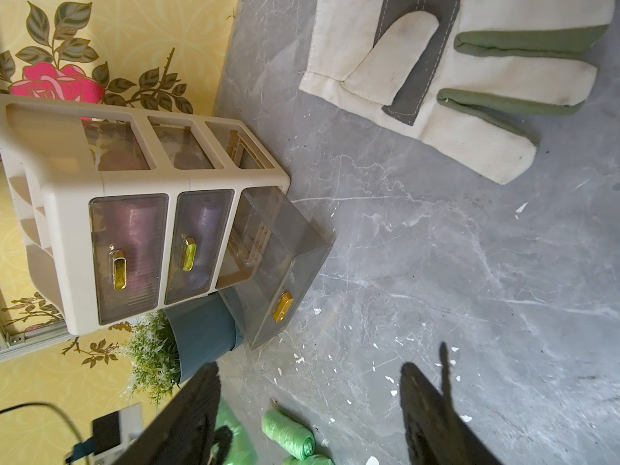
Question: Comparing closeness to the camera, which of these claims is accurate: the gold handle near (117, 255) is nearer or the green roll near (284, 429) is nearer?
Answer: the gold handle is nearer

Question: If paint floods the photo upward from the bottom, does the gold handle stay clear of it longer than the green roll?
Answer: yes

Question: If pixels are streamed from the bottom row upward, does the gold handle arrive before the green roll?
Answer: no

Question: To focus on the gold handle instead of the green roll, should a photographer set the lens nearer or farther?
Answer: nearer

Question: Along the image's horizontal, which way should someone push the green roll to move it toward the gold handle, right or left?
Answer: left

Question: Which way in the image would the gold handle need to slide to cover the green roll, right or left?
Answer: right

